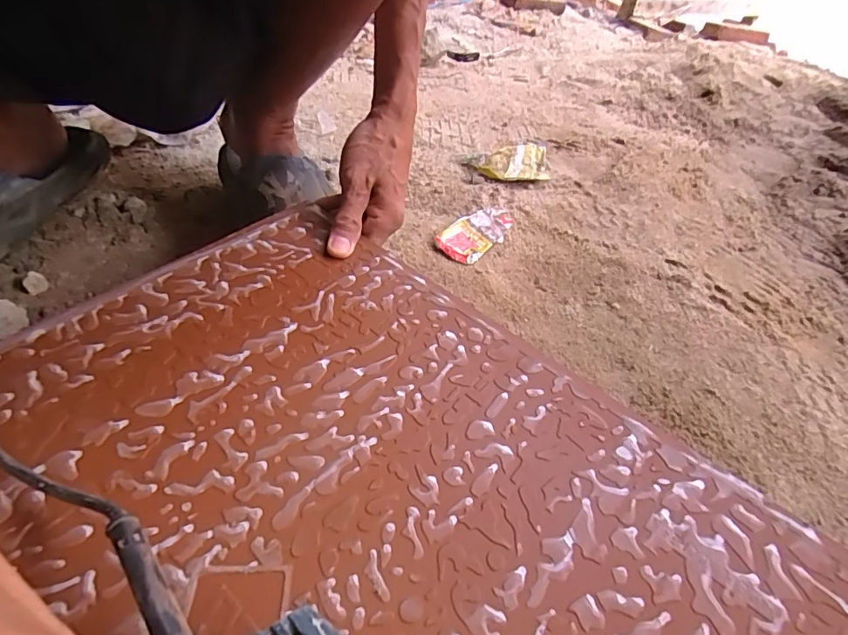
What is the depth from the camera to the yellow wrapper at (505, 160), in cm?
70.1
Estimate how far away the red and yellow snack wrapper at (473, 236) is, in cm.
58.3
